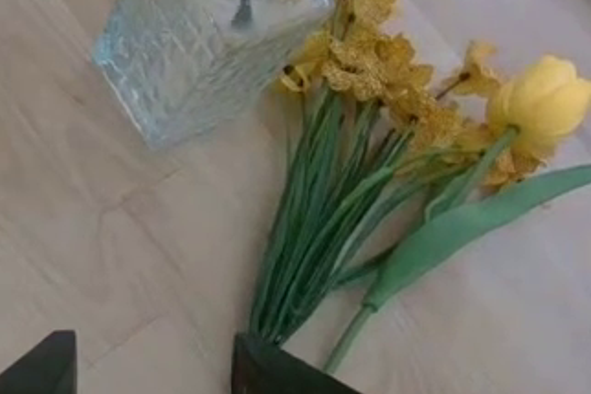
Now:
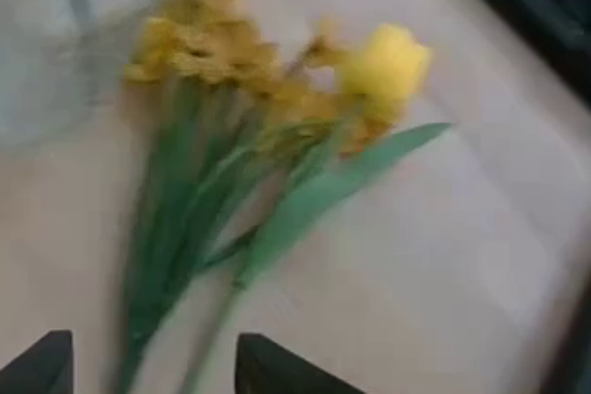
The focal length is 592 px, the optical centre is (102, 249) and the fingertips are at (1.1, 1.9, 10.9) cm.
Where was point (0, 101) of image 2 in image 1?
[152, 99]
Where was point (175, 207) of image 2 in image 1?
[311, 220]
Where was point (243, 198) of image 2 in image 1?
[380, 220]
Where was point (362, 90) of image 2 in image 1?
[515, 123]
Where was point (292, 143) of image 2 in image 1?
[435, 170]
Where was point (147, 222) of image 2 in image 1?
[283, 233]
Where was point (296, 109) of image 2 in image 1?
[443, 134]
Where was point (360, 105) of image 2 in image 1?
[511, 138]
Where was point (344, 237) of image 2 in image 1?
[481, 272]
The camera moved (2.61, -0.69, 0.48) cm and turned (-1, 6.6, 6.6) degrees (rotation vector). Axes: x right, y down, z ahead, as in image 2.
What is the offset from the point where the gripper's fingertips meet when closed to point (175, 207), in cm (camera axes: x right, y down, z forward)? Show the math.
Same point in image 1: (311, 220)
Lens distortion: small
Without the rotation = (311, 220) rotated by (1, -6.6, -6.6) degrees = (232, 192)
Parallax in x = 232 - 175 = 57 px
Pixels from centre = 232 - 102 = 130 px
Depth = (focal length * move right - pixels from centre * move ahead) / parallax = (592 * 2.61 - 130 * 0.48) / 57 = (1545.12 - 62.4) / 57 = 1482.72 / 57 = 26.0 cm
Right of the camera = (x - centre x) * depth / focal length = (175 - 102) * 26.0 / 592 = 3.2 cm
Down from the camera = (y - centre y) * depth / focal length = (207 - 249) * 26.0 / 592 = -1.8 cm
Offset = (right, down, depth) - fingertips = (3.2, -1.8, 26.0) - (1.1, 1.9, 10.9) = (2.1, -3.7, 15.1) cm
Would closing now pinch that exact spot? no
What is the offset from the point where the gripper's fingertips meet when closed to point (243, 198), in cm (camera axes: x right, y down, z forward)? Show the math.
Same point in image 1: (380, 220)
Lens distortion: small
Without the rotation = (380, 220) rotated by (1, -6.6, -6.6) degrees = (296, 185)
Parallax in x = 296 - 243 = 53 px
Pixels from centre = 296 - 102 = 194 px
Depth = (focal length * move right - pixels from centre * move ahead) / parallax = (592 * 2.61 - 194 * 0.48) / 53 = (1545.12 - 93.12) / 53 = 1452 / 53 = 27.4 cm
Right of the camera = (x - centre x) * depth / focal length = (243 - 102) * 27.4 / 592 = 6.5 cm
Down from the camera = (y - centre y) * depth / focal length = (198 - 249) * 27.4 / 592 = -2.4 cm
Offset = (right, down, depth) - fingertips = (6.5, -2.4, 27.4) - (1.1, 1.9, 10.9) = (5.4, -4.3, 16.5) cm
Would closing now pinch that exact spot? no
